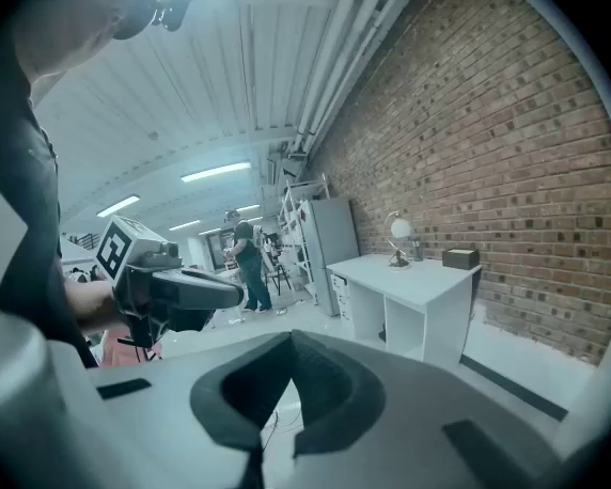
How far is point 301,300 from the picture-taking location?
2769 millimetres

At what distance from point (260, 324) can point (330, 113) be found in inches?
118.02

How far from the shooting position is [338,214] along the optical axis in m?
1.974

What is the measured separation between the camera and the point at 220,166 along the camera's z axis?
228.8cm

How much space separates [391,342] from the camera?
93.2cm

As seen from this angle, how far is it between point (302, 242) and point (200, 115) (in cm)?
225.3

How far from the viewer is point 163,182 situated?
254.5 cm

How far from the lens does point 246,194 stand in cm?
401.8

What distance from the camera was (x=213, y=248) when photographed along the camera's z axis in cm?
363.6

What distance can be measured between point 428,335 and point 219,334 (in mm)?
2405

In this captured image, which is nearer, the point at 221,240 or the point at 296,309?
the point at 296,309

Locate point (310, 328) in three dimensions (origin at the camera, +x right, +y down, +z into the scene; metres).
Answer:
(0.070, 1.022, 1.823)

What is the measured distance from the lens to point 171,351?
4.892 ft

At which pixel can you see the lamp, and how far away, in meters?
[400, 236], 1.015 meters

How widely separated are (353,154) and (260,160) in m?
2.185

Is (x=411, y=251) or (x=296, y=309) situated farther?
(x=296, y=309)

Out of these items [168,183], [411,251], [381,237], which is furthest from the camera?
[168,183]

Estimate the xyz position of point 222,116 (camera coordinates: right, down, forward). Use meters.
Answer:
(-1.049, -1.708, 1.669)
